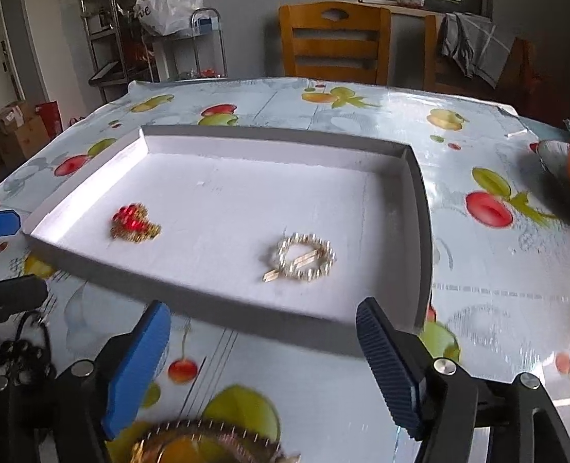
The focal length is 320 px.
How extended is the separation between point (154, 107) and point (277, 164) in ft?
1.049

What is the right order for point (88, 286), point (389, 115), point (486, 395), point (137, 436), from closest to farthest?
point (486, 395) → point (137, 436) → point (88, 286) → point (389, 115)

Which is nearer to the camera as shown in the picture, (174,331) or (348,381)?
(348,381)

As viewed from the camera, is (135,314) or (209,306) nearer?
(209,306)

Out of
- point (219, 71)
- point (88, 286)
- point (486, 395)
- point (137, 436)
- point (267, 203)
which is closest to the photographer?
point (486, 395)

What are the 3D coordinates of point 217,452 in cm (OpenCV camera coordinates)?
(-3.0, 10.7, 12.3)

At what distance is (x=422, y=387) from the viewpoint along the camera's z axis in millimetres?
72

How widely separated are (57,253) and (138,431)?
14.0 centimetres

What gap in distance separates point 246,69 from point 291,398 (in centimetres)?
137.6

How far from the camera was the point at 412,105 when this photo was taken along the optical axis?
0.445m

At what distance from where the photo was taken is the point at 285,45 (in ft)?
3.455

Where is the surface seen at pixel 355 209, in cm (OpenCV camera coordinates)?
(5.7, -1.7, 25.5)

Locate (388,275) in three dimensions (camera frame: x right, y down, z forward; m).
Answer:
(0.069, 0.029, 0.202)

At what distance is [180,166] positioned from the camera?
12.60 inches

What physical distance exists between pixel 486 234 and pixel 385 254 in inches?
4.04

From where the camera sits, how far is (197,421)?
13.0 centimetres

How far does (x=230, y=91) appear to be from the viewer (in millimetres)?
517

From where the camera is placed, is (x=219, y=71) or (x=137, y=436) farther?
(x=219, y=71)

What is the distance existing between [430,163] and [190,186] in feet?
0.824

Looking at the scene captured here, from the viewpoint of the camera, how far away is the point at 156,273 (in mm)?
211

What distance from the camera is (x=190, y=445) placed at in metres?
0.126

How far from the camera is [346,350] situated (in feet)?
0.528

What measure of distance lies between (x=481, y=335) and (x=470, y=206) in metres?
0.138
